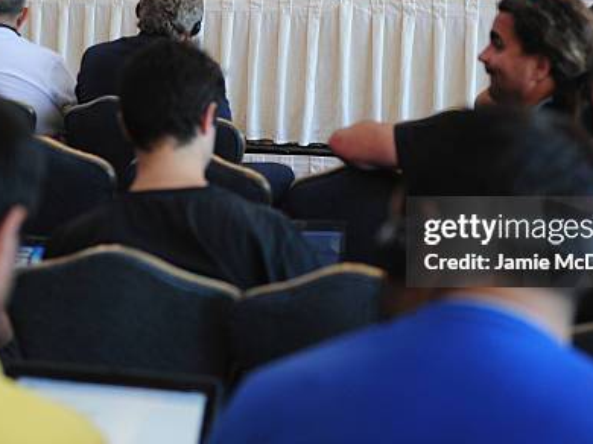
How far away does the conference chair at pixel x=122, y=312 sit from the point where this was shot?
~3.2 m
